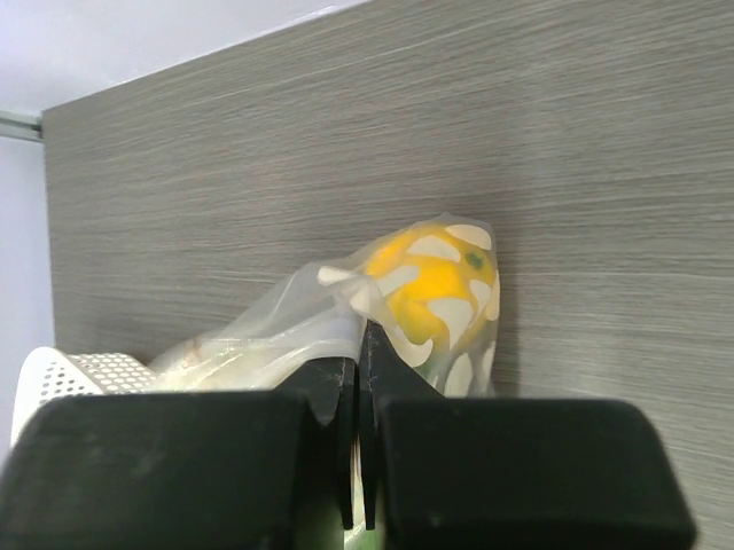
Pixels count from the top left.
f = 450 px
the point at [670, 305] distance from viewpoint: 24.7 centimetres
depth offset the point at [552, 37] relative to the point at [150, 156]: -20.7 centimetres
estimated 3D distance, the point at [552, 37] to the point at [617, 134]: 7.2 centimetres
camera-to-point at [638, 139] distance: 25.0 centimetres
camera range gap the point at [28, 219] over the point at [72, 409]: 60.5 centimetres
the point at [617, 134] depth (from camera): 25.5 centimetres
